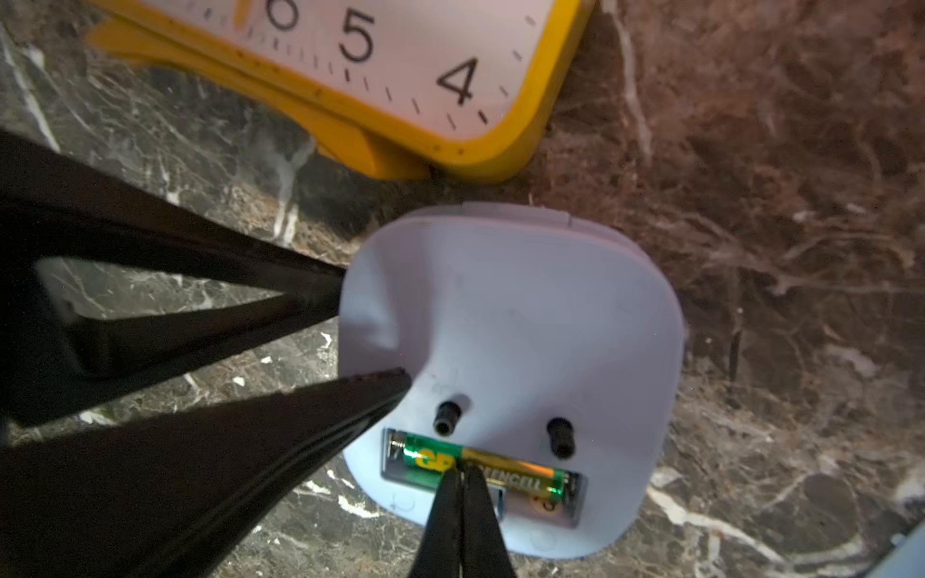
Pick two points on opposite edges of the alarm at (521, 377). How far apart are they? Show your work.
Physical size ≈ 8.7 cm
Opposite edges: (338, 336), (671, 412)
Size in the image = √((671 - 338)² + (412 - 336)²) = 342 px
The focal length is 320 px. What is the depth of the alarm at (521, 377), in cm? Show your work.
Distance = focal length × physical size / size in the image = 320 × 8.7 / 342 = 8.1 cm
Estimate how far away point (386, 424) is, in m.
0.10
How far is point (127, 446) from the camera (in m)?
0.04
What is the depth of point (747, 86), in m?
0.09
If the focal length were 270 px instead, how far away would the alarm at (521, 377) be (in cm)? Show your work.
Distance = focal length × physical size / size in the image = 270 × 8.7 / 342 = 6.9 cm
